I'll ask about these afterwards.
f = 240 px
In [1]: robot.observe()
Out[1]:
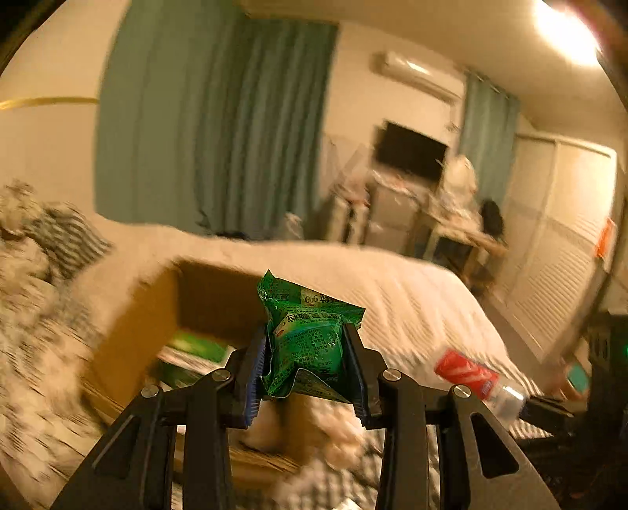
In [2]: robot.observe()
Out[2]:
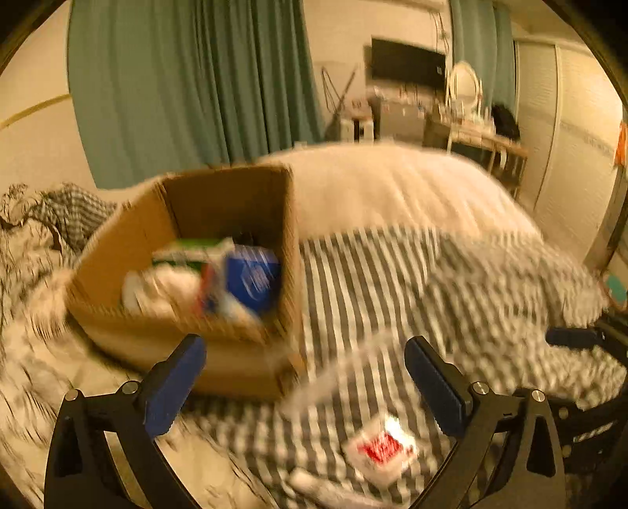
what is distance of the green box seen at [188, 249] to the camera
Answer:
0.27 m.
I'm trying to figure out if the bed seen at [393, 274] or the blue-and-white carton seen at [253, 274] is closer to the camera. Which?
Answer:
The blue-and-white carton.
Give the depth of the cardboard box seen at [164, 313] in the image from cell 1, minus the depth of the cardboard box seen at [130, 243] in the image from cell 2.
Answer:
0.08 m.
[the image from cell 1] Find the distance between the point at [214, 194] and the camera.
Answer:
2.14 m.
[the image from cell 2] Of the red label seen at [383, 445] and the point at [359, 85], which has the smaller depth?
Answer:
The red label seen at [383, 445].
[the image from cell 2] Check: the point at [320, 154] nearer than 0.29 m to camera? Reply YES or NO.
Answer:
NO.
